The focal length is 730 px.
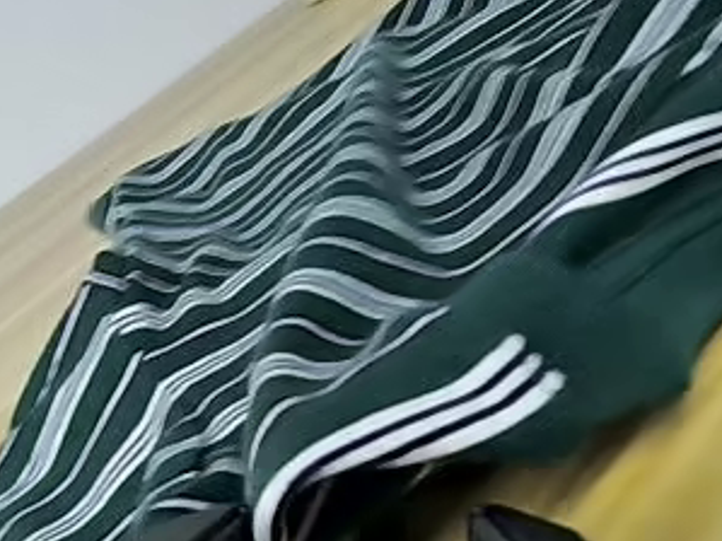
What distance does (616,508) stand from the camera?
126 mm

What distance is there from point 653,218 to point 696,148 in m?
0.02

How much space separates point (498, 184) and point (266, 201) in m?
0.12

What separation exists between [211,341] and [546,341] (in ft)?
0.41

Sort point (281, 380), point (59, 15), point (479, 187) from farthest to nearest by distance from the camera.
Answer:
point (59, 15), point (479, 187), point (281, 380)

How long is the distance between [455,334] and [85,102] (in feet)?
2.21

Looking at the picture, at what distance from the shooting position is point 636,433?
0.14 m

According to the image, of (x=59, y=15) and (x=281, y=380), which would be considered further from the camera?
(x=59, y=15)

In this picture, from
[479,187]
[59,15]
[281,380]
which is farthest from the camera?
[59,15]

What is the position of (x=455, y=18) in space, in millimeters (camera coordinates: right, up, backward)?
(46, 120, -400)

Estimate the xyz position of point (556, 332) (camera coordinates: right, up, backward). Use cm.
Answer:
(3.5, -1.1, -13.0)

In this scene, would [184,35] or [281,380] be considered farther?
[184,35]

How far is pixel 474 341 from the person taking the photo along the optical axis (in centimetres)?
12.5

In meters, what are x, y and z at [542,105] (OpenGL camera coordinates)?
(0.058, 0.051, -0.255)

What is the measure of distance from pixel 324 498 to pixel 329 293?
79mm

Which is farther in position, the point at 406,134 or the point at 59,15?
the point at 59,15

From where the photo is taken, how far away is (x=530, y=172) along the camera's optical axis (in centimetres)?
21.7

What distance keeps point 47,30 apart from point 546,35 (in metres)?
0.54

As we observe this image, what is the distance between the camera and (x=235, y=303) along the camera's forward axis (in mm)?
240

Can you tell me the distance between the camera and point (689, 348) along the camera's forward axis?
0.484 ft

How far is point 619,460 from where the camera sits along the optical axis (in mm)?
135

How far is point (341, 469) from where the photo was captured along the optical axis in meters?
0.10

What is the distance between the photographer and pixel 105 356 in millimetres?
237
